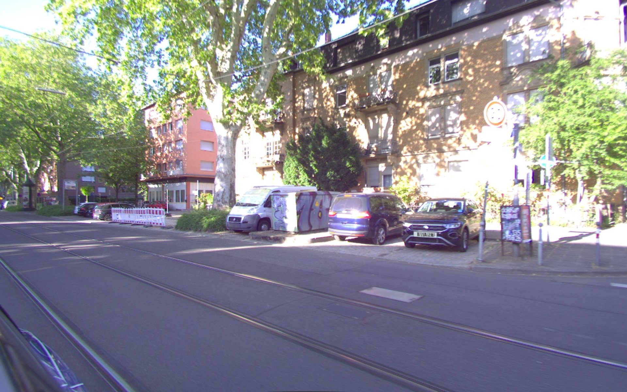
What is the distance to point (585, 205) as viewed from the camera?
15656 millimetres

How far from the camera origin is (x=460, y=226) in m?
9.02

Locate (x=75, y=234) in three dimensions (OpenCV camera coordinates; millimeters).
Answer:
(-11991, 1954, 16728)

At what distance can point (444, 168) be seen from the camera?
21.3 meters

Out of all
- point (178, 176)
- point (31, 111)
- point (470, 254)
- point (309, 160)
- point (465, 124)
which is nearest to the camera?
point (470, 254)

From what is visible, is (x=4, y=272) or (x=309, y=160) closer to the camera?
(x=4, y=272)

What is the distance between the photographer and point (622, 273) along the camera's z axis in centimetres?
647

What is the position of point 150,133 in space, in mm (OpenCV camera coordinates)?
(-21187, -7985, 43588)

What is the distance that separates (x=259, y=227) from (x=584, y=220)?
14.9 m

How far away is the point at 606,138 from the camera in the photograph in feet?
44.5

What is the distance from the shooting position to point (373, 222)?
1066cm

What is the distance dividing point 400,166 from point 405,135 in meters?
2.12

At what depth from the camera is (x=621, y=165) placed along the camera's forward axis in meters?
14.5

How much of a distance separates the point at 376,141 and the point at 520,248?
1648 centimetres

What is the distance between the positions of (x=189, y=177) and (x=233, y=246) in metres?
34.7

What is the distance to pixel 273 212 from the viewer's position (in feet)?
49.1

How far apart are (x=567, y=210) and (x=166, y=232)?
69.6ft

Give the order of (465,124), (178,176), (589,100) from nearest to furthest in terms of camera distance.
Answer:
(589,100)
(465,124)
(178,176)

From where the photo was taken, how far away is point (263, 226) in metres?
14.6

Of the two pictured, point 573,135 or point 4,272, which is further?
point 573,135

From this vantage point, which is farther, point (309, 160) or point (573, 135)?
point (309, 160)

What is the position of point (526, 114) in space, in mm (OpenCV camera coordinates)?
(12265, -4376, 18319)

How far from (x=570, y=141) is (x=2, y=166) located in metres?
89.5
